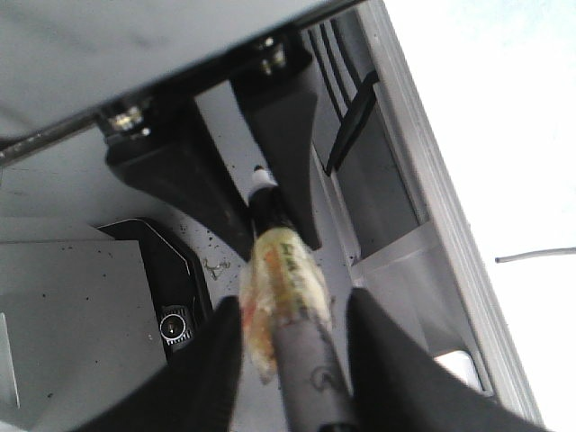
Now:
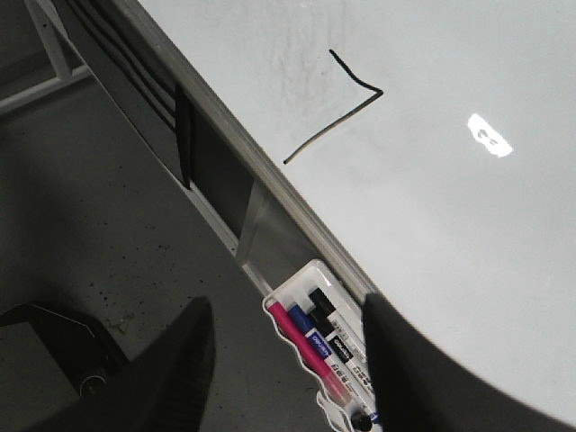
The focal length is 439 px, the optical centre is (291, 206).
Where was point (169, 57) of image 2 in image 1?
[386, 54]
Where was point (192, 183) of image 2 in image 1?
[334, 171]
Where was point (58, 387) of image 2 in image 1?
[143, 316]
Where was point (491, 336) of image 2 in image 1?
out of view
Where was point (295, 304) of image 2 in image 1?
hidden
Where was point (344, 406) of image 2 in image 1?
out of view
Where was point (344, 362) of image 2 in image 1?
out of view
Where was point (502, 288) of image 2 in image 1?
out of view
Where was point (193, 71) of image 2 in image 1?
[410, 83]
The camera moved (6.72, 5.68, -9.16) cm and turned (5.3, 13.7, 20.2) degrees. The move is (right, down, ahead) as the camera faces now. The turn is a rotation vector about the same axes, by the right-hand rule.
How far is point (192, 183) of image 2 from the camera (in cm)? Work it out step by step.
In image 1: (334, 171)
Lens distortion: small
Corrected for the turn = (334, 171) rotated by (-5.3, -13.7, -20.2) degrees = (223, 217)
Shift in y = 217 - 183 = 34 px
Pixels from centre = 217 - 206 = 11 px
Depth = (focal length · move down - pixels from centre · move ahead) / shift = (439 · 5.68 - 11 · (-9.16)) / 34 = (2493.52 - (-100.76)) / 34 = 2594.28 / 34 = 76.3 cm
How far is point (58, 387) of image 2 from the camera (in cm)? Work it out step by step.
In image 1: (143, 316)
Lens distortion: small
Corrected for the turn = (143, 316) rotated by (-5.3, -13.7, -20.2) degrees = (72, 446)
Shift in y = 446 - 387 = 59 px
Pixels from centre = 446 - 206 = 240 px
Depth = (focal length · move down - pixels from centre · move ahead) / shift = (439 · 5.68 - 240 · (-9.16)) / 59 = (2493.52 - (-2198.4)) / 59 = 4691.92 / 59 = 79.5 cm
